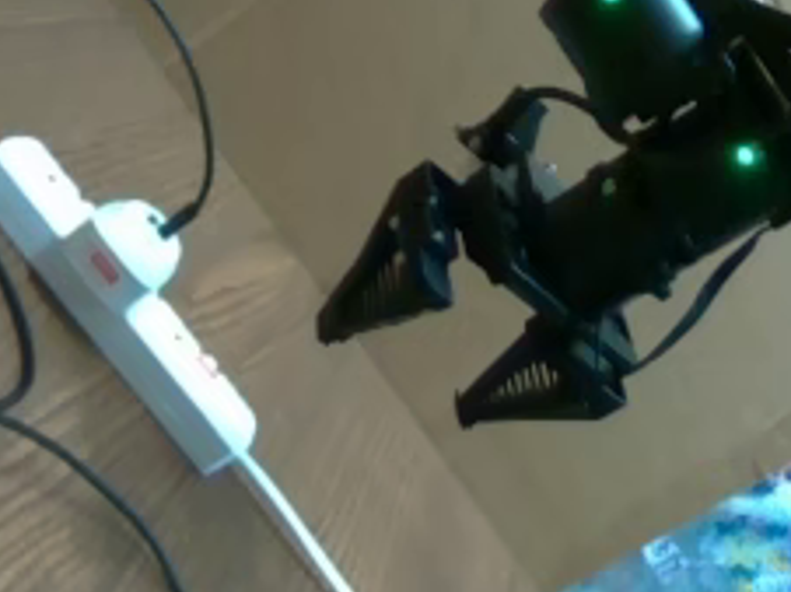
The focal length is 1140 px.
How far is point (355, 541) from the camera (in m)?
0.775
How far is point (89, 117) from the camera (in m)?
0.768
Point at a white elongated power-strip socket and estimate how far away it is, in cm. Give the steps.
Location: (96, 246)
Opposite edges: (11, 138), (255, 431)
Size in the image = sqrt((255 - 11)**2 + (431 - 138)**2) = 381 px
Actual size ~ 20.3 cm
Distance from the camera = focal length * actual size / size in the image = 1140 * 20.3 / 381 = 60.7 cm
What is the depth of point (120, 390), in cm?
60.7
